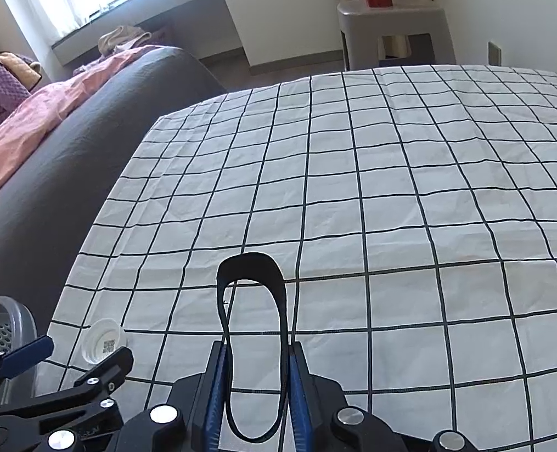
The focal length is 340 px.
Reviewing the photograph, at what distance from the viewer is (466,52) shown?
1.07 m

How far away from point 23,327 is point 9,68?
1.96m

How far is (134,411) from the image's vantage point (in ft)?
0.60

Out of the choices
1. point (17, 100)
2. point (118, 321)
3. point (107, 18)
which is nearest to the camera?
point (118, 321)

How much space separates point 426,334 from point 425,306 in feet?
0.06

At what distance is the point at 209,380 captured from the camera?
0.09 meters

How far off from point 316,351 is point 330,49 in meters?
1.87

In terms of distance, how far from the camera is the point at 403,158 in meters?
0.29

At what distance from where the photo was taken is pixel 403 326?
7.18 inches

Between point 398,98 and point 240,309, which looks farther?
point 398,98

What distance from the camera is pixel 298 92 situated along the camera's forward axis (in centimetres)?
44.4

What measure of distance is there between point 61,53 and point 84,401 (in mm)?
2799

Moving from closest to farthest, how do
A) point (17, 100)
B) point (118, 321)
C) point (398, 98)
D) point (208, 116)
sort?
point (118, 321)
point (398, 98)
point (208, 116)
point (17, 100)

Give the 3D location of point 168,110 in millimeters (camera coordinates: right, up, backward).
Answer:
(-304, 335, -884)

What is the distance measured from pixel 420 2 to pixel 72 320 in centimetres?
104.0

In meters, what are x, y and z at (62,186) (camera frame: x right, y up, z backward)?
(-0.405, 0.087, -0.543)

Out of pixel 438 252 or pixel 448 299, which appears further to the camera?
pixel 438 252

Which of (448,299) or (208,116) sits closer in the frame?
(448,299)

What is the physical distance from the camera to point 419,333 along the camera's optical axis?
176 mm

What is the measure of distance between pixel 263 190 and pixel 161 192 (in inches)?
4.69

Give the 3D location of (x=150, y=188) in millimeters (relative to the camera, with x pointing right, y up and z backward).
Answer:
(-143, 45, -362)

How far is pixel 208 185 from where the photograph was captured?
341 mm

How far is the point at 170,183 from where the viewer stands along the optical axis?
0.36 m
